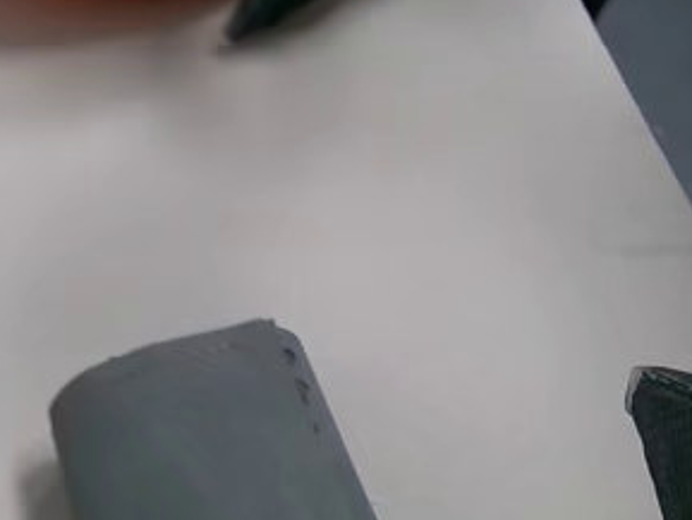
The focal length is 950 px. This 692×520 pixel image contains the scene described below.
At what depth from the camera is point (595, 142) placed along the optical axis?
0.951 ft

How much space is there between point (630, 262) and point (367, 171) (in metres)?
0.08

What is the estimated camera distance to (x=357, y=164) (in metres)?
0.28

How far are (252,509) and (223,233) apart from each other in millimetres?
103

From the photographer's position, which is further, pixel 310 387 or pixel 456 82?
pixel 456 82

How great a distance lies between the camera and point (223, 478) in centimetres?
18.2

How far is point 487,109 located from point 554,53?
0.04 m

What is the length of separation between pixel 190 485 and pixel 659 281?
140 millimetres

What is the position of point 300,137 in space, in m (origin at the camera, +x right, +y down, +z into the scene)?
(-0.014, -0.037, 0.288)

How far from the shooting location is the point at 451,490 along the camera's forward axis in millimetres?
216

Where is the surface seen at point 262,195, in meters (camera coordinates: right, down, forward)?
(-0.024, -0.018, 0.273)

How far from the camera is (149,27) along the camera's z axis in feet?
1.05

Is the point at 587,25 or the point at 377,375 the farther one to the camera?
the point at 587,25

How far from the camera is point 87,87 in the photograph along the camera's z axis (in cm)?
30.2

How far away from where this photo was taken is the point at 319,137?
28.8 centimetres

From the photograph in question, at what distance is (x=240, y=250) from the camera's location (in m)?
0.26

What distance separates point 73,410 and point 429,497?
8.2cm

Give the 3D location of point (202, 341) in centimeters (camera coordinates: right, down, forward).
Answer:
(-3.1, 1.8, 20.3)

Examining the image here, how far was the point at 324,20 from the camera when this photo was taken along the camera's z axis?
323 mm

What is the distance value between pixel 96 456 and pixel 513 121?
16.8 centimetres
